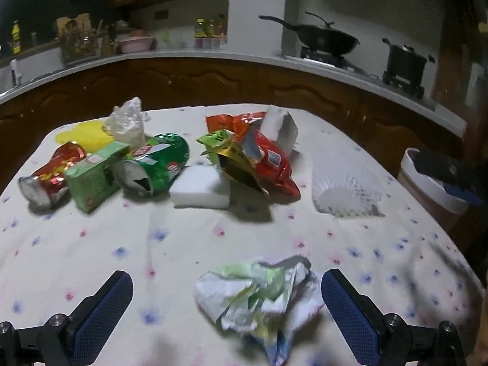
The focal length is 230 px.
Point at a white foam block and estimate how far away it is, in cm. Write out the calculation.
Location: (203, 187)
Edge pixels: (172, 185), (229, 188)
Apparent size = √((229 − 172)² + (188 − 185)²) = 57 px
True size ≈ 6.2 cm
Depth = focal length × true size ÷ apparent size = 230 × 6.2 ÷ 57 = 25.0 cm
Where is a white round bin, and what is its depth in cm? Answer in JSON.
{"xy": [421, 187], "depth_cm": 31.7}
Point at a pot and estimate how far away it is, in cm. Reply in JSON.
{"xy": [324, 38], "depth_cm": 80.1}
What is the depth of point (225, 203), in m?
0.24
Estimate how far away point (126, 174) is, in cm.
23.6
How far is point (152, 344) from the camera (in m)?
0.13
